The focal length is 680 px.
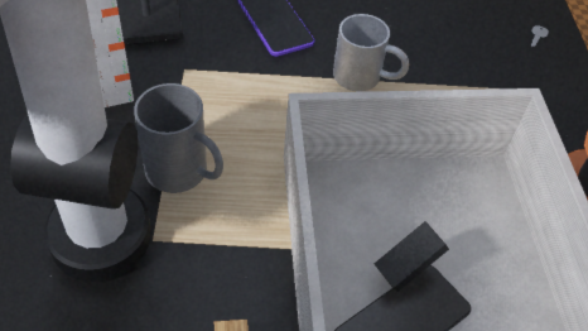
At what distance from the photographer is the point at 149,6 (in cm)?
99.7

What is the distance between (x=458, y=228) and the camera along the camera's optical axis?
82.7 cm

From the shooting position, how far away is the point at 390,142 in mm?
856

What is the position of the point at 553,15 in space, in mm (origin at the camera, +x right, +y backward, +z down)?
(416, -1087, -241)

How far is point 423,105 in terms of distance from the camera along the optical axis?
80.5cm

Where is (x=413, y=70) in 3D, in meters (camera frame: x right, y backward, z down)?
(0.174, -0.992, -0.140)

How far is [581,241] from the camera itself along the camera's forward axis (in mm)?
714

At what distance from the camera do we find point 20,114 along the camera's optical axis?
89.6 cm

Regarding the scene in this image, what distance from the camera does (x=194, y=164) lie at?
31.87 inches

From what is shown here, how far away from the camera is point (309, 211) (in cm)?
68.7

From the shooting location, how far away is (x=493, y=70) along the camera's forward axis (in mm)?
1003

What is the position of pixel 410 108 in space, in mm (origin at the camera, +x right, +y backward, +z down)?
(138, -807, -69)
